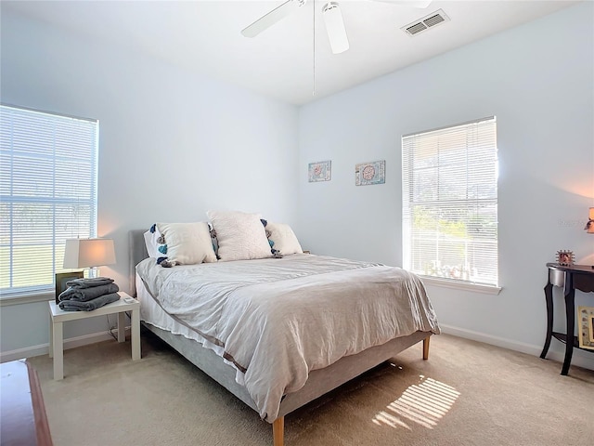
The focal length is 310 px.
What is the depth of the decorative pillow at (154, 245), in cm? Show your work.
Edges: (149, 228), (159, 262)
Physical size ~ 33.7 cm
Apparent size = sqrt((159 - 149)**2 + (262 - 228)**2) = 35 px
Depth = focal length * physical size / apparent size = 310 * 33.7 / 35 = 298.5 cm
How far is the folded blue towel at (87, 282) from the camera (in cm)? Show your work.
Edges: (66, 284), (114, 281)
Physical size ~ 36.8 cm
Apparent size = sqrt((114 - 66)**2 + (284 - 281)**2) = 48 px
Depth = focal length * physical size / apparent size = 310 * 36.8 / 48 = 237.7 cm
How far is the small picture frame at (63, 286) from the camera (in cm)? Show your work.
Edges: (55, 299), (83, 271)
Physical size ~ 32.3 cm
Apparent size = sqrt((83 - 55)**2 + (299 - 271)**2) = 40 px
Depth = focal length * physical size / apparent size = 310 * 32.3 / 40 = 250.3 cm
